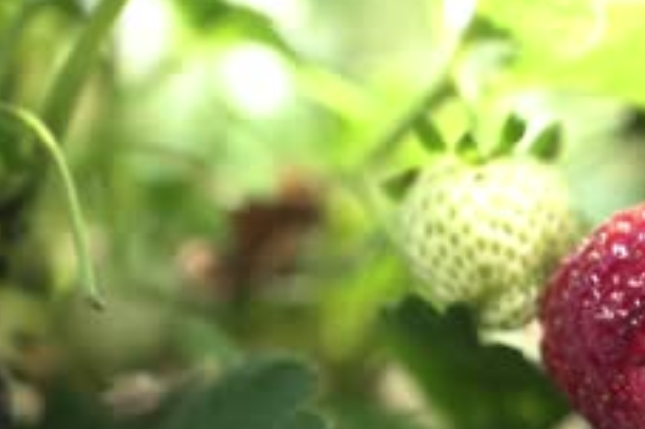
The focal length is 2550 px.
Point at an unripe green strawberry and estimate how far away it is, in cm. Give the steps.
Position in the image: (487, 237)
Endpoints: (413, 271), (566, 197)
Size in pixels = √((566 − 413)² + (271 − 197)²) = 170 px
Actual size ≈ 1.8 cm
Distance from the camera = focal length × actual size ÷ size in pixels = 2550 × 1.8 ÷ 170 = 27.0 cm
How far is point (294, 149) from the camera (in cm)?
35.6
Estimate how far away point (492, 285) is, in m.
0.27
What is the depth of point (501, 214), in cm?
26.6
